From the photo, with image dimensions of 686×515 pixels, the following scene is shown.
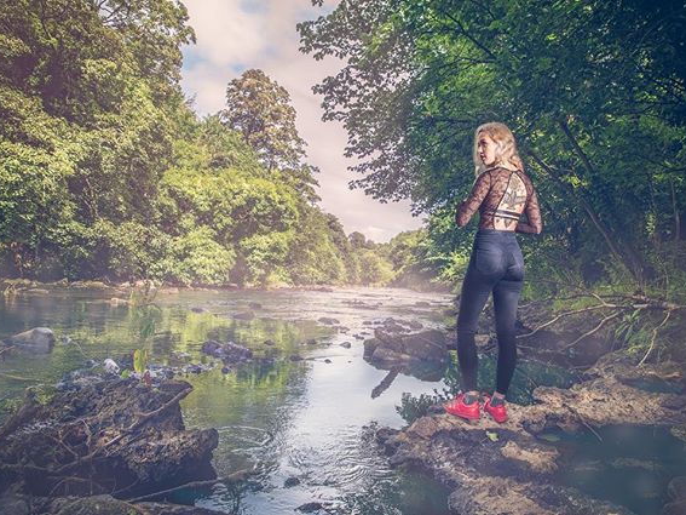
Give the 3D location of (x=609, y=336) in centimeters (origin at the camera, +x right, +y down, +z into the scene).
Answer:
(641, 189, 1022)

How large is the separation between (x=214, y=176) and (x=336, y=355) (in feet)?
100

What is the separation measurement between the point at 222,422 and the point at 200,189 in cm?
3179

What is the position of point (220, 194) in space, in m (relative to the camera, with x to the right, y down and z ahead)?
(-10.46, -5.40, 37.27)

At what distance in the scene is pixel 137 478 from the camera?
14.1 feet

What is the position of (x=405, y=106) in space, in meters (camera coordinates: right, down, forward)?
(2.18, -5.21, 14.82)

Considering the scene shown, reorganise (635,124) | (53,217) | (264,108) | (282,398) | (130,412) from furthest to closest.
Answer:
(264,108)
(53,217)
(635,124)
(282,398)
(130,412)

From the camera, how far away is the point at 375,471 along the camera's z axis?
4.90 m

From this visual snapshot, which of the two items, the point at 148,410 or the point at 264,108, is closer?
the point at 148,410

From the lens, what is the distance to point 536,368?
10952 millimetres

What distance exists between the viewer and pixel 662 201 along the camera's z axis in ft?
35.0

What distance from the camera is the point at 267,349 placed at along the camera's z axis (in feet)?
40.2

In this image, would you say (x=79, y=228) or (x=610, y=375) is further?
(x=79, y=228)

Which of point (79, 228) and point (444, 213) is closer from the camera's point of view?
point (444, 213)

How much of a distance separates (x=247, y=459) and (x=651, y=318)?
28.9ft

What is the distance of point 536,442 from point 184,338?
10.5 metres

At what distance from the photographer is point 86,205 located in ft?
82.6

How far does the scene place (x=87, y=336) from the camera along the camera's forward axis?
40.4ft

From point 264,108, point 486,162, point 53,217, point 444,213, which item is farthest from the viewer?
point 264,108

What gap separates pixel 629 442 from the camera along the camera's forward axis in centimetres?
583

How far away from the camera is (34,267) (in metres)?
23.7

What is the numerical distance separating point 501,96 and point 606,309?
5232mm

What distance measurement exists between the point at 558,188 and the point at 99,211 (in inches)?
997
